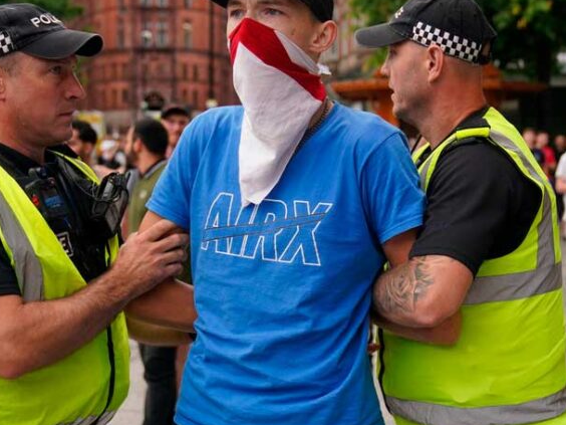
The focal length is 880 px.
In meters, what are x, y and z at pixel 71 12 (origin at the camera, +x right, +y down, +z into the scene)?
(-10.73, -10.17, 45.54)

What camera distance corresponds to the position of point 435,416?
2.28 metres

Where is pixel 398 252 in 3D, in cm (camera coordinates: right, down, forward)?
(29, 10, 216)

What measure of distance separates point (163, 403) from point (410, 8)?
11.3 ft

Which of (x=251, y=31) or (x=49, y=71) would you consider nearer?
(x=251, y=31)

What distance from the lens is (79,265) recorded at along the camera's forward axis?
2.55 m

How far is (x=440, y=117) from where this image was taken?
2.47m

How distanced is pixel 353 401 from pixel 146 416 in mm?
3429

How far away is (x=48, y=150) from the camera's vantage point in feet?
9.30

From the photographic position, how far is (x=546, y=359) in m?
2.34

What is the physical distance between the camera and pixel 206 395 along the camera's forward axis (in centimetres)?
216

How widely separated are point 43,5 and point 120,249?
42.5 meters

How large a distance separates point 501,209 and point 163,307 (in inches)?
37.3

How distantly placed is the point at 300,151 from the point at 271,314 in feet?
1.34

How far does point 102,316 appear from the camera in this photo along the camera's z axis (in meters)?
2.32

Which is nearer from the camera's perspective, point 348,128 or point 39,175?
point 348,128

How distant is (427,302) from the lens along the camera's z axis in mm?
2067

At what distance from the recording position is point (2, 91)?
2506 millimetres

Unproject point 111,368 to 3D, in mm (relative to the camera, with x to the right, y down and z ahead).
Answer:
(-501, 457, 2608)

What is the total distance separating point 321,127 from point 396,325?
1.73ft
